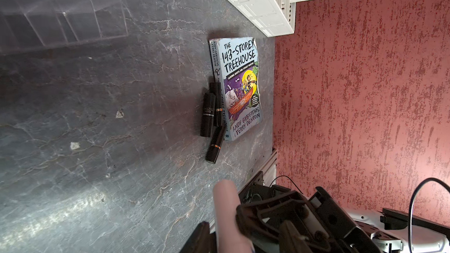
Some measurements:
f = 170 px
Is the colourful book near (233, 52) on the left or right of the gripper as seen in the photo?
A: right
B: left
Answer: B: left
Going 15 cm along the direction the fingers point: short of the colourful book near (233, 52) still?
A: No
B: Yes
Answer: B: Yes
As seen by the hand camera, should the hand move up or down to line up on the colourful book near (233, 52)?
A: up
B: down
Answer: A: up
